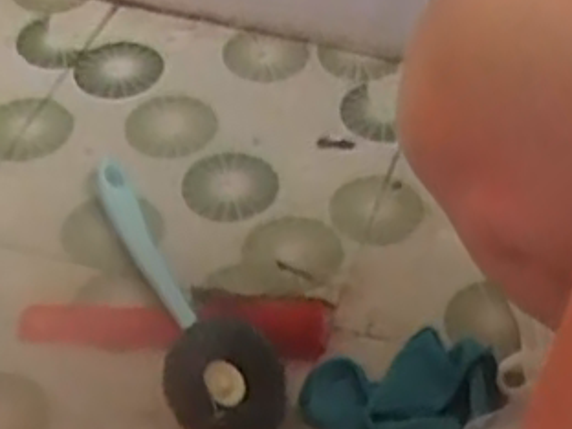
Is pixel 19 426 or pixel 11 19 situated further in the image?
pixel 11 19

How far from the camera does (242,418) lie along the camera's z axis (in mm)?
671

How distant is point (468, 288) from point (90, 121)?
33.6cm

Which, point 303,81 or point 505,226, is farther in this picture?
point 303,81

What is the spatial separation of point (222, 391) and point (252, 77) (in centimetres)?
33.7

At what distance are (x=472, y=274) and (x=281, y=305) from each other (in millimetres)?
142

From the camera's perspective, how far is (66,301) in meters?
0.773

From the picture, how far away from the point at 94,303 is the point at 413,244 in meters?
0.236

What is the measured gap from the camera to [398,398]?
695 mm

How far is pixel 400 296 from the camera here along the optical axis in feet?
2.520

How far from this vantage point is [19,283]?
789mm

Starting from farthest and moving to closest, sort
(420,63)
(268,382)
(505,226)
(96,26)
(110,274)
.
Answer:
(96,26) > (110,274) > (268,382) > (505,226) > (420,63)

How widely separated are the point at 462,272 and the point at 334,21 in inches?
9.79

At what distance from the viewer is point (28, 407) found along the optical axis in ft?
2.354

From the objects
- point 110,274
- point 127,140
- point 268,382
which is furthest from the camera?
point 127,140

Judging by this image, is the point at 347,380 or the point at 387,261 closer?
the point at 347,380

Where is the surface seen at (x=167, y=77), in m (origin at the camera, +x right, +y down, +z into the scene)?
(-0.099, -0.115, 0.924)

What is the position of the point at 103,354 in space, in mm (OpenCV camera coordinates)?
(-124, 96, 742)

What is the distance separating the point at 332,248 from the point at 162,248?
0.125m

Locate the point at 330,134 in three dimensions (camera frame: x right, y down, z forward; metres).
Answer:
(0.038, -0.066, 0.886)

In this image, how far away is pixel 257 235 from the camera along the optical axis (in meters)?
0.815

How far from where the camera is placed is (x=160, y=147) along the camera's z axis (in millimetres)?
873

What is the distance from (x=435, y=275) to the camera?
30.59 inches
